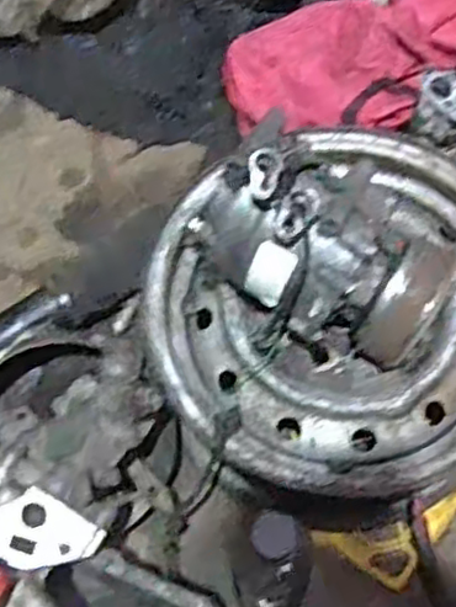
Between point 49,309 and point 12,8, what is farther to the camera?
point 12,8

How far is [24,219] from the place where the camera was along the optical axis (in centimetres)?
92.6

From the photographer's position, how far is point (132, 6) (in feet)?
3.184

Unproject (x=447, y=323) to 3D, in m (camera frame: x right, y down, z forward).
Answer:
(0.189, 0.017, 0.685)

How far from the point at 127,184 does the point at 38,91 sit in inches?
6.68

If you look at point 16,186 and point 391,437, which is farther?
point 16,186

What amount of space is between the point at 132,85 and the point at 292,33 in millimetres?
207

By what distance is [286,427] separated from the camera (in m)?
0.681

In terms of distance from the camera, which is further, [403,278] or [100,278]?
[100,278]

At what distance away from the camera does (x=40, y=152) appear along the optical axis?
95.6 cm

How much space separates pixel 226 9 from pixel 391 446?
1.868ft

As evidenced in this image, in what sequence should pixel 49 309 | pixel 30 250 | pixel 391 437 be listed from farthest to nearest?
pixel 30 250 → pixel 49 309 → pixel 391 437

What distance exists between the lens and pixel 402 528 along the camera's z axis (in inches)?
29.48

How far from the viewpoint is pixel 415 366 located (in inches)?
26.45

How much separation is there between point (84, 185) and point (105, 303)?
0.195 metres

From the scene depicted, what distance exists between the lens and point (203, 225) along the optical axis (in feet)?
2.061

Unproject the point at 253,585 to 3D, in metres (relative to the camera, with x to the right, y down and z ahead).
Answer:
(0.024, 0.258, 0.739)

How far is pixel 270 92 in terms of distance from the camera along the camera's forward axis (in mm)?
847

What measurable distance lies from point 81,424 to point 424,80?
499mm

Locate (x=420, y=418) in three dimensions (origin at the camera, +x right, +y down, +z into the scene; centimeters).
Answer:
(16.3, 9.7, 67.5)

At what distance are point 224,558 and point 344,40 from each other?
55.4cm

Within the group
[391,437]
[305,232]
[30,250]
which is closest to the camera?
[305,232]

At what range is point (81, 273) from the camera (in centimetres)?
79.9
